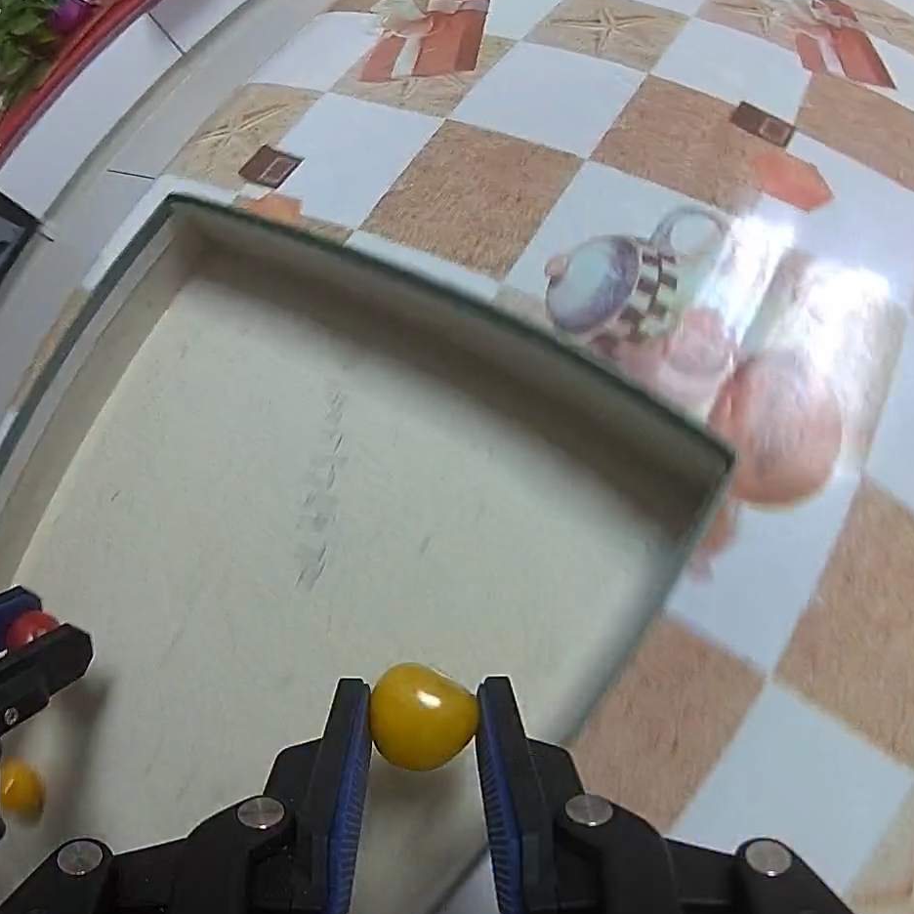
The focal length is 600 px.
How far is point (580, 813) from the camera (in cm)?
7.3
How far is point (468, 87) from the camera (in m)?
0.200
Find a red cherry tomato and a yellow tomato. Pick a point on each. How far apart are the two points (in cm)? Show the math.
Red cherry tomato: at (35, 623), depth: about 16.0 cm
Yellow tomato: at (421, 711), depth: about 10.6 cm
Gap in the image plane: about 12.0 cm
Depth gap = 16.0 - 10.6 = 5.4 cm
Distance = sqrt(gap in the image plane^2 + depth gap^2) = sqrt(12.0^2 + 5.4^2) = 13.2 cm
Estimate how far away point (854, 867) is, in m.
0.124
